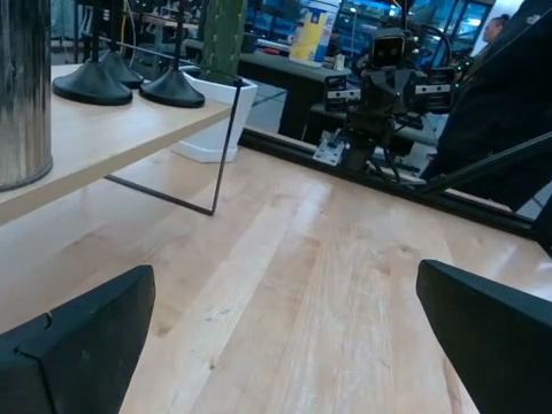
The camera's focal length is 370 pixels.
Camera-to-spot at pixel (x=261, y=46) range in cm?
138.0

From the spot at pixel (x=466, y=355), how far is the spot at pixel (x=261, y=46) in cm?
143.9

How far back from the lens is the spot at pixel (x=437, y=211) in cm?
72.5

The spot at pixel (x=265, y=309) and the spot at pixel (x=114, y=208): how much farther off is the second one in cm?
8.9

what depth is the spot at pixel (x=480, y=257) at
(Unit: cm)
59.3

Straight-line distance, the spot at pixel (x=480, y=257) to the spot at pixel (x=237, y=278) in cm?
40.9

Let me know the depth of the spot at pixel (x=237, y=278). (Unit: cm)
38.8

